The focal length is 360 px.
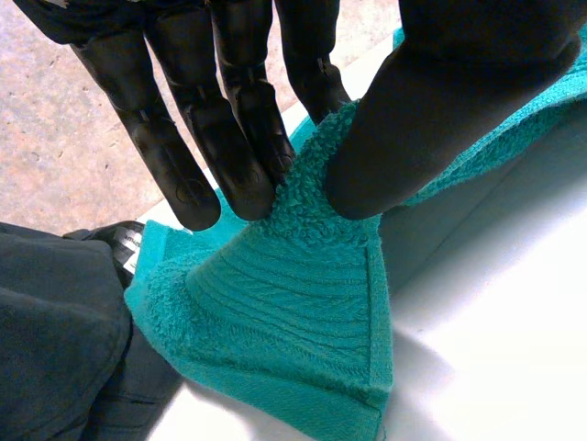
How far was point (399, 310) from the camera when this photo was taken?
0.174 meters

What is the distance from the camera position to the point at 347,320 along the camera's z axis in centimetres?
12.8

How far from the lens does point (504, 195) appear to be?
19.8 cm

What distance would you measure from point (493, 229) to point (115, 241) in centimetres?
30.6

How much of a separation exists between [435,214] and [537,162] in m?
0.065

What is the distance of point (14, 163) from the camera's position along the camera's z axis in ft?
1.726

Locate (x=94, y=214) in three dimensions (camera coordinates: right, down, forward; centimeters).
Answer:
(-33.3, -1.5, 59.8)

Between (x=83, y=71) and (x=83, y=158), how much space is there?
132mm

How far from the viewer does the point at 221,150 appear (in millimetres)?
117

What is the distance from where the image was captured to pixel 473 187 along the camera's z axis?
0.211 m

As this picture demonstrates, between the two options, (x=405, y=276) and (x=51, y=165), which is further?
(x=51, y=165)

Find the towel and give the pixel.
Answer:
(293, 322)

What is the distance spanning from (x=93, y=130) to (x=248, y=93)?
54.4 cm

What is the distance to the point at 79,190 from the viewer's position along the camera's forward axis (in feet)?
1.896

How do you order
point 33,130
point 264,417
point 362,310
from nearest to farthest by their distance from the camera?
point 362,310
point 264,417
point 33,130

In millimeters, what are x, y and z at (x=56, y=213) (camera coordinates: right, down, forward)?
(-379, -16, 569)

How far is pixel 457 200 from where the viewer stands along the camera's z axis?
210 mm

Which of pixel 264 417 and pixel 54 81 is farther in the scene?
pixel 54 81
